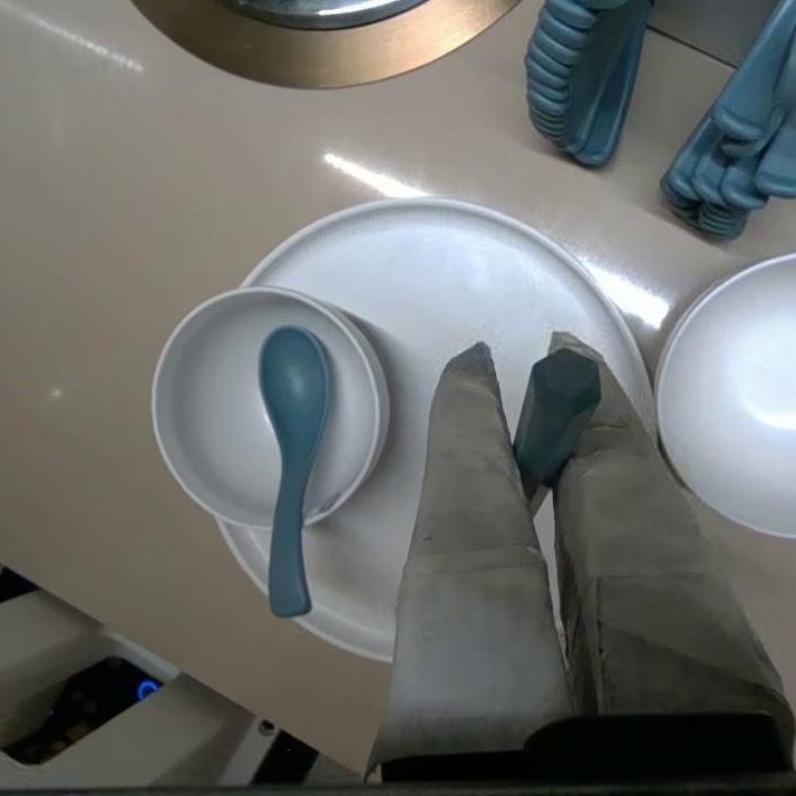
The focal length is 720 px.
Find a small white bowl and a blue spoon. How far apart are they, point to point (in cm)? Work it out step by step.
Small white bowl: pixel (224, 411), depth ≈ 38.1 cm
Blue spoon: pixel (293, 445), depth ≈ 37.3 cm
Gap across the image ≈ 4.2 cm
Depth gap = 38.1 - 37.3 = 0.8 cm
Straight-line distance = √(gap across the image² + depth gap²) = √(4.2² + 0.8²) = 4.3 cm
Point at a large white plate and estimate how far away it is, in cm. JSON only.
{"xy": [446, 269], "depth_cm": 37.2}
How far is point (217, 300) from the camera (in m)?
0.329
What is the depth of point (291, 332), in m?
0.361
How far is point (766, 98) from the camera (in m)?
0.228
